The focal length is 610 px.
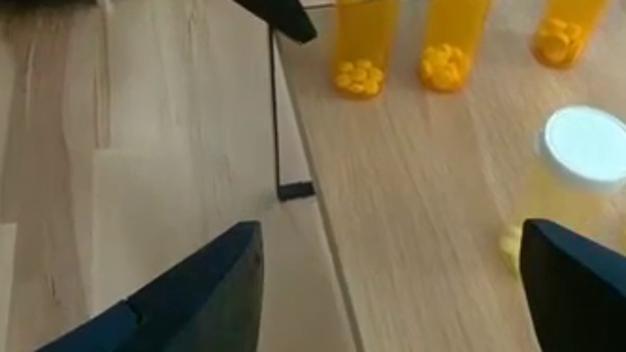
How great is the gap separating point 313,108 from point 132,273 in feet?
0.584

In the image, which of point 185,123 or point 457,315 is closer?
point 457,315

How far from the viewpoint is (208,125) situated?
0.432 m

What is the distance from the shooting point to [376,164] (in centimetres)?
23.2

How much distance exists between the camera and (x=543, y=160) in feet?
0.537

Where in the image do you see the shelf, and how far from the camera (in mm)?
[445, 292], 203 mm

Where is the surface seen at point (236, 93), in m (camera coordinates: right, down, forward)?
(-0.055, -0.061, 0.450)

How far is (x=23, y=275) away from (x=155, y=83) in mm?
163

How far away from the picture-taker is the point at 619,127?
0.166m

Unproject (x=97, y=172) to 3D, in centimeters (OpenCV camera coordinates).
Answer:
(-14.0, -0.3, 40.6)

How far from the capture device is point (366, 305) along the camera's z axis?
199 millimetres

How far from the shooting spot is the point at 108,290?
0.359 meters

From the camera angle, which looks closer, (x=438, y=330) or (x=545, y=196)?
(x=545, y=196)

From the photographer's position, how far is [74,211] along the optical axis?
0.389m

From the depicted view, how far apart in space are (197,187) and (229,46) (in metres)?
0.135

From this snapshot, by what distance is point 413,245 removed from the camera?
21.3 cm

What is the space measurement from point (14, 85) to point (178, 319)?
435 mm
